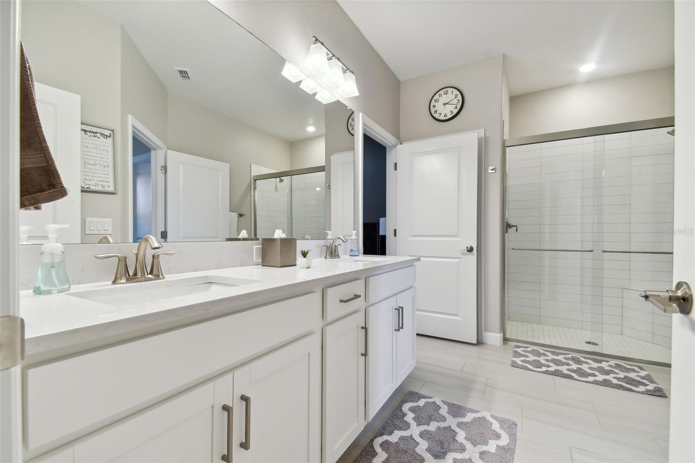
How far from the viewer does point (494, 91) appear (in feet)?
9.62

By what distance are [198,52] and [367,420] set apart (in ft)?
5.84

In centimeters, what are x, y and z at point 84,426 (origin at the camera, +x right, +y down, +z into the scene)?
(-44, 33, 53)

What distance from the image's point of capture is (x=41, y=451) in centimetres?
49

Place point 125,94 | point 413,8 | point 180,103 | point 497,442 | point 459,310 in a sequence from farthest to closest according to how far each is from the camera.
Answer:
point 459,310 → point 413,8 → point 497,442 → point 180,103 → point 125,94

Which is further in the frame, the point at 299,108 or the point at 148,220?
the point at 299,108

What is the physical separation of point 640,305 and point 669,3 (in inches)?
92.1

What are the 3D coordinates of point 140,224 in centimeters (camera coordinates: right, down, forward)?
(-72, -2, 110)

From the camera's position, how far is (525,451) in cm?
145

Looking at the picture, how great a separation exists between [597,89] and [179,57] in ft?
13.6

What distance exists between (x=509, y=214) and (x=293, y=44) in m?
2.46

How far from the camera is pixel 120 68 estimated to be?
1.02m

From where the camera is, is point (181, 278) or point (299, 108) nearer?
point (181, 278)

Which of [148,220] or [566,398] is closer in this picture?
[148,220]

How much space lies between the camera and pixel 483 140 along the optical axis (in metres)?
2.98

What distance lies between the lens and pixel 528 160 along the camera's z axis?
120 inches

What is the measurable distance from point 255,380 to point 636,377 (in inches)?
109

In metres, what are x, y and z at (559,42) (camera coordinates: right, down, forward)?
(1.84, -1.65, 2.73)

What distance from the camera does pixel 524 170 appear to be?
121 inches

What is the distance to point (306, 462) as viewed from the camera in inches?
41.8

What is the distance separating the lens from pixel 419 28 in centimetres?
257

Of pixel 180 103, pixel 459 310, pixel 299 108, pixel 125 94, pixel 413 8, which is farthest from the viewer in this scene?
pixel 459 310

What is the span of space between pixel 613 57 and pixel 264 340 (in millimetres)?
3973
